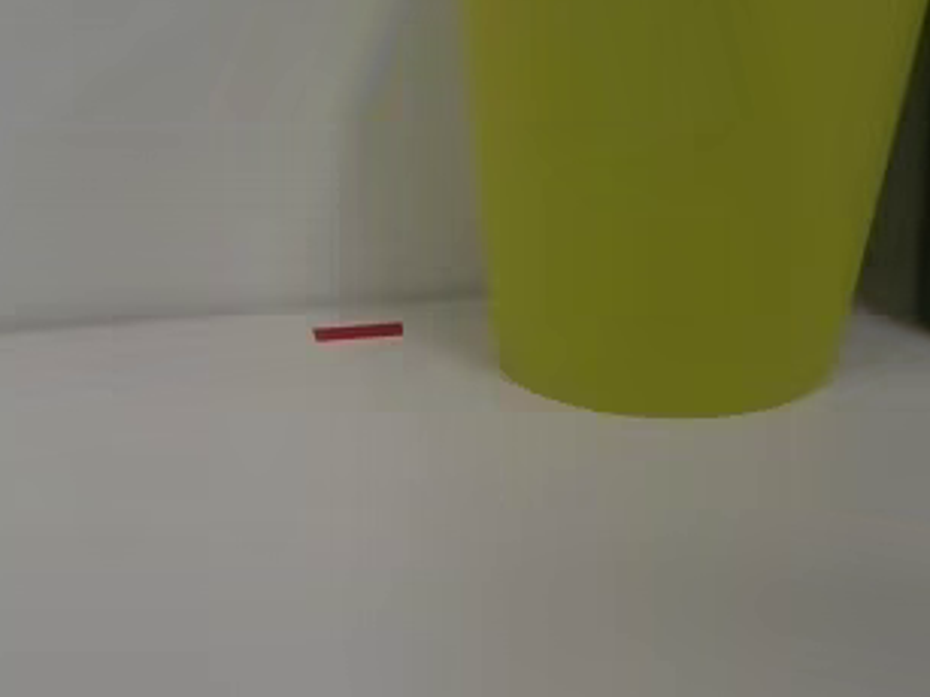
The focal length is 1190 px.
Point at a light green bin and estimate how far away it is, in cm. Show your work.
Location: (695, 104)
Edges: (469, 125), (907, 90)
Span in pixels = sqrt((907 - 469)^2 + (125 - 90)^2) = 439 px
Physical span: about 17.4 cm
Depth = focal length * physical span / span in pixels = 1190 * 17.4 / 439 = 47.2 cm
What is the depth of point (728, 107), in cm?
43.7
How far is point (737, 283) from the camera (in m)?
0.47
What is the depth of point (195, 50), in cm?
58.2
